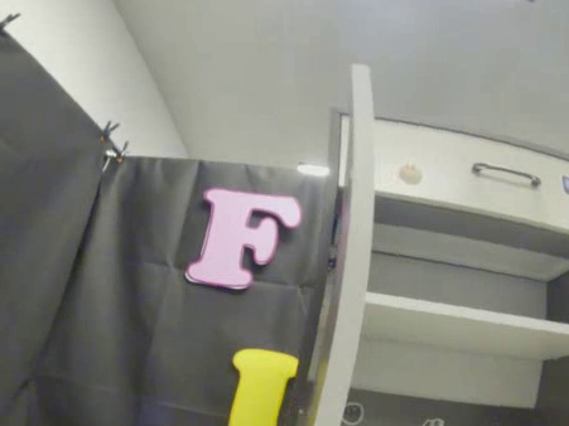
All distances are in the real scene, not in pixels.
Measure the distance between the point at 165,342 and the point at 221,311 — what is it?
16.4 cm

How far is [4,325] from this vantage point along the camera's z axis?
71.8 cm

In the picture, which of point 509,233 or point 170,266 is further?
point 170,266

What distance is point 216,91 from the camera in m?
2.477

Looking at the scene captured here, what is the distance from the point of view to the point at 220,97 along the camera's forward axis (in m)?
2.529

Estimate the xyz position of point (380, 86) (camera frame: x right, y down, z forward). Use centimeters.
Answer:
(61.0, -87.0, 228.8)

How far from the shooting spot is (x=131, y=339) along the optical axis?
2.963 feet

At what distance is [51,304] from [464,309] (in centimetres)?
95.1

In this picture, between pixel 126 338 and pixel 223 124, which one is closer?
pixel 126 338

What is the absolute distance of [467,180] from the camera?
0.543m

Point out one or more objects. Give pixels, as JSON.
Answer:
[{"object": "shoe cabinet", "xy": [480, 335]}]

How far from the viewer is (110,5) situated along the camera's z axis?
72.58 inches

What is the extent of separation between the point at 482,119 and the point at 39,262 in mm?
2533

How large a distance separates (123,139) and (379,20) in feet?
4.947

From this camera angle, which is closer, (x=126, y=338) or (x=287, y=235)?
(x=126, y=338)

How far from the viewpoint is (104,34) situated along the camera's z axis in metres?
1.774

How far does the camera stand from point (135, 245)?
104.6 cm

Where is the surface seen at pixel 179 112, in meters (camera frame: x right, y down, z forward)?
(-0.679, -0.813, 2.680)
